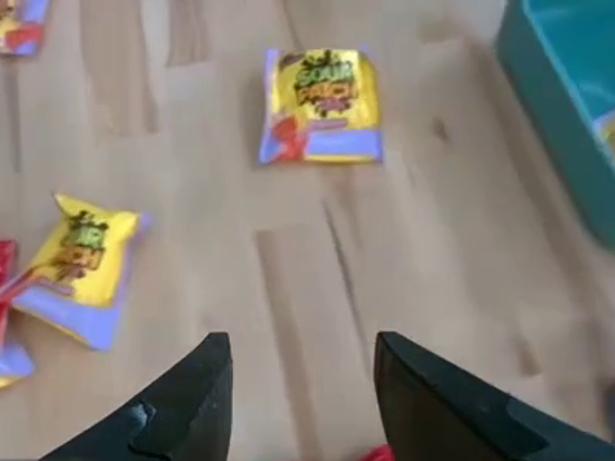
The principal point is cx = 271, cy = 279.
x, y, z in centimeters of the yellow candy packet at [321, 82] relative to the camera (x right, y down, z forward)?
(3.2, -11.5, 29.9)
